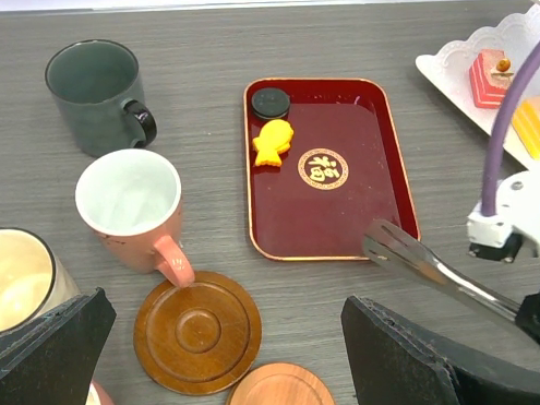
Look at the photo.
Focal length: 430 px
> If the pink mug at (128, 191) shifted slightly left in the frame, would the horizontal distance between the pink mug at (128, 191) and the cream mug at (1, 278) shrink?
Yes
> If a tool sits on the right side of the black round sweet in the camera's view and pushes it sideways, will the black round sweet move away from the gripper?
No
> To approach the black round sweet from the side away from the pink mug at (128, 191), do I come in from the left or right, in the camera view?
Right
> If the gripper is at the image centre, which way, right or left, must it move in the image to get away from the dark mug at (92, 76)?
Right
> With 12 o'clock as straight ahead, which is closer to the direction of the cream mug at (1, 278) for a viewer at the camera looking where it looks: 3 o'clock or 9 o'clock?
9 o'clock
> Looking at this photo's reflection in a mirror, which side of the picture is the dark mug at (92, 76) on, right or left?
Right
